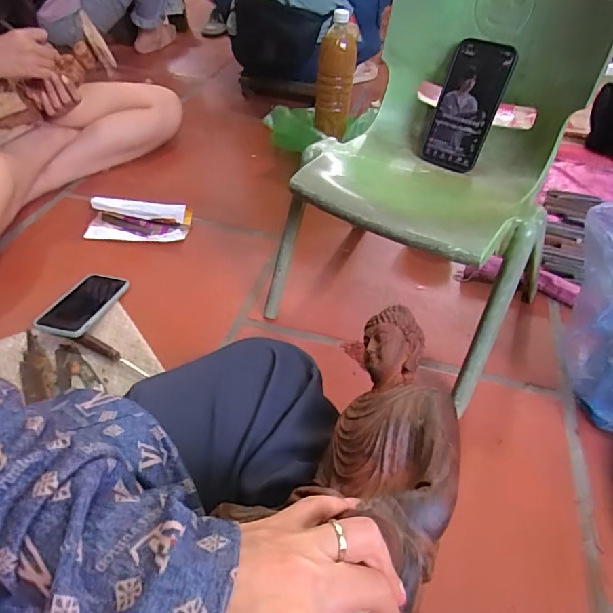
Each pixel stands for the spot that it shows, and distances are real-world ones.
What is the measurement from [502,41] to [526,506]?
0.583 m

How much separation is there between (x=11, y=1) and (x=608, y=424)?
1.164 metres

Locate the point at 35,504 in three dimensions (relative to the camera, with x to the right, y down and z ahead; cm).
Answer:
(-11.6, 8.4, 20.1)

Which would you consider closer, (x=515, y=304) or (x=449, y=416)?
(x=449, y=416)

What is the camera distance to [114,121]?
1.087m

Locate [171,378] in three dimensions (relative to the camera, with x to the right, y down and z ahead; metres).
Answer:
(-0.124, 0.066, 0.434)

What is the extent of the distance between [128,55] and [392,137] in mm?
1352

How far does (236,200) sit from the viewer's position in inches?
43.02

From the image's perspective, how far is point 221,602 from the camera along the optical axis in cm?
17.9

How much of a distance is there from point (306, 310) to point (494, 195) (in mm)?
355

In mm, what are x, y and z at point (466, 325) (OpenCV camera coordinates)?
(262, 32, 774)

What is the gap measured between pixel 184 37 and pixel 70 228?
3.916 feet

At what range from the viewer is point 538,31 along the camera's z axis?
1.905ft

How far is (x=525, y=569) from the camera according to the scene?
51.1 centimetres

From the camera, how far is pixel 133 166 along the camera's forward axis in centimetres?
108.7

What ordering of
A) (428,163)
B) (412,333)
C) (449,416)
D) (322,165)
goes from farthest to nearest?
(428,163)
(322,165)
(412,333)
(449,416)

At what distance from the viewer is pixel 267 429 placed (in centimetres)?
41.6

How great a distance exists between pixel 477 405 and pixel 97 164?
936 mm

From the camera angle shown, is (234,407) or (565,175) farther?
(565,175)

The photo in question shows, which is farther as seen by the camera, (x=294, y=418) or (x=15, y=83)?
(x=15, y=83)

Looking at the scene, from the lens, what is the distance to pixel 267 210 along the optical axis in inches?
40.85

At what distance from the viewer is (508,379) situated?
689 mm

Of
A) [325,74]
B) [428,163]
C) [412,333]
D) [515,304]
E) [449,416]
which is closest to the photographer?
[449,416]
